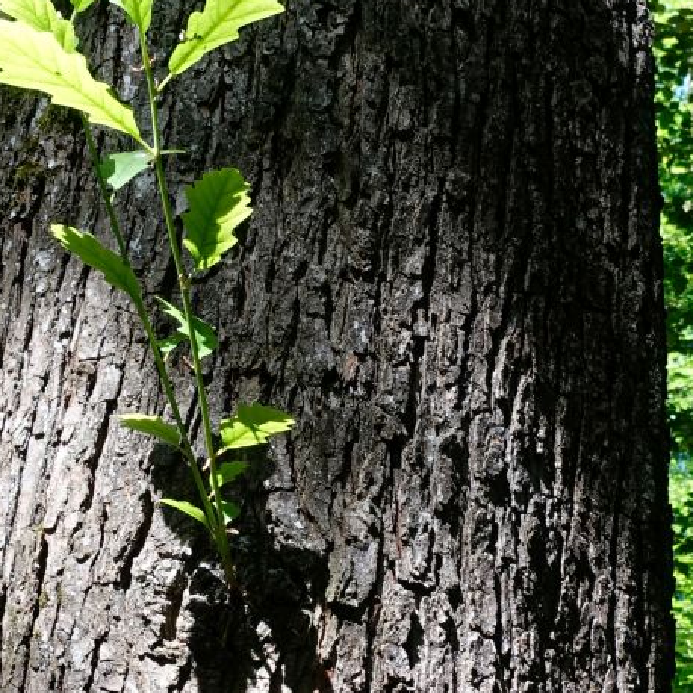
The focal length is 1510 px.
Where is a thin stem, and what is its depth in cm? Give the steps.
Pixel: (189, 321)
Edge pixels: (139, 35), (230, 584)
Apparent size = sqrt((230 - 139)^2 + (584 - 35)^2) = 556 px
Actual size: about 32.2 cm
Distance from the camera = focal length * actual size / apparent size = 1510 * 32.2 / 556 = 87.4 cm
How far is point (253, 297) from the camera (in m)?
0.942
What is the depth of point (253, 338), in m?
0.935
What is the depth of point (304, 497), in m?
0.917
